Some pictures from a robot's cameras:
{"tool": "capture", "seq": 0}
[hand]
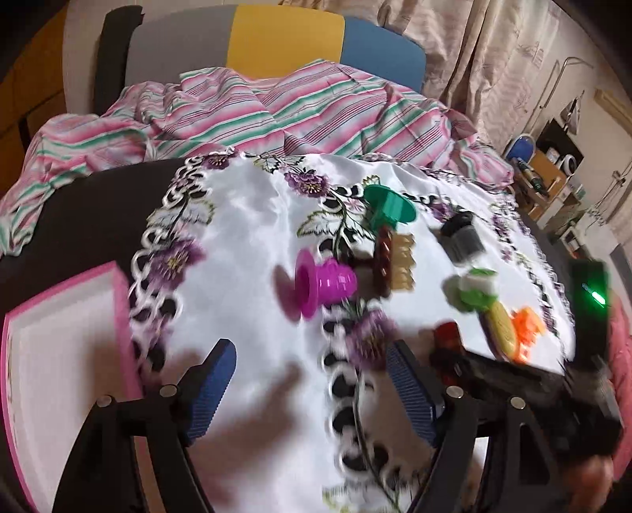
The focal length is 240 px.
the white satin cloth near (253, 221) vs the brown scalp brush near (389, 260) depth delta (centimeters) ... 5.8
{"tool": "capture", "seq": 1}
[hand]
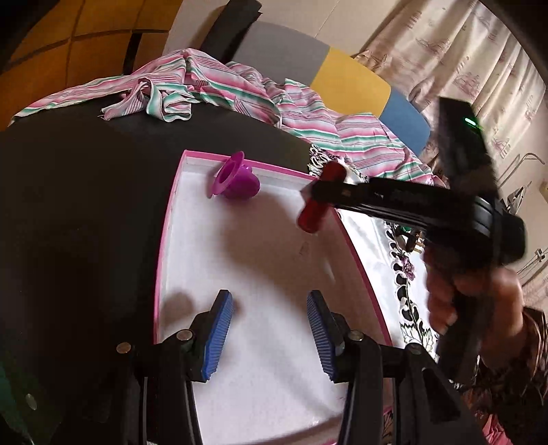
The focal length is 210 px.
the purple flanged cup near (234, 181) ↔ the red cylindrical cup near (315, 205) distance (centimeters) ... 8.7
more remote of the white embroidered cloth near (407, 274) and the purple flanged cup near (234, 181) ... white embroidered cloth
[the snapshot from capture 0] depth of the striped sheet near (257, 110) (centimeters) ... 44.5
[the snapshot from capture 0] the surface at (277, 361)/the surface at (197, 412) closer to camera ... surface at (197, 412)
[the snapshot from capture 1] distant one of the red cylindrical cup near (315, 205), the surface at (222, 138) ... surface at (222, 138)
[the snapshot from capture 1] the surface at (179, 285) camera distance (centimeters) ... 15.4
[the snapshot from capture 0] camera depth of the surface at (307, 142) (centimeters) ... 48.7
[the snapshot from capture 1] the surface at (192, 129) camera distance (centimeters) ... 30.3
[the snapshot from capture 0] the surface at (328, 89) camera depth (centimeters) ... 50.1
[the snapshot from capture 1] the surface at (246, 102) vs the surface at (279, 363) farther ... surface at (246, 102)
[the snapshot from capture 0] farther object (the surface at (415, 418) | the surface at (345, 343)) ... surface at (345, 343)
